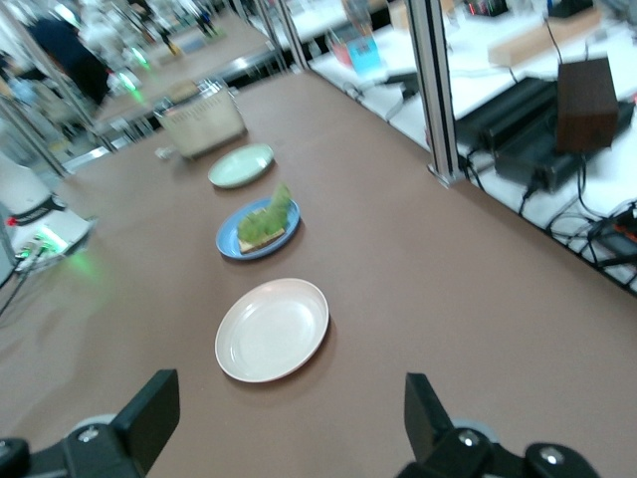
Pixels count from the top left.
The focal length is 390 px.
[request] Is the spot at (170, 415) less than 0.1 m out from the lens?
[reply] no
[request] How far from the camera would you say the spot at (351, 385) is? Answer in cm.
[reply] around 53.0 cm
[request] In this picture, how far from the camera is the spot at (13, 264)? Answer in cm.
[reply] around 108.8 cm
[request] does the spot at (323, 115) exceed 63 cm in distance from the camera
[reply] yes
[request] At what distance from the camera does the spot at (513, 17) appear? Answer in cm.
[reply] around 137.2 cm
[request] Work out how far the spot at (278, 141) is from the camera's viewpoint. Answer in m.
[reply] around 1.211 m
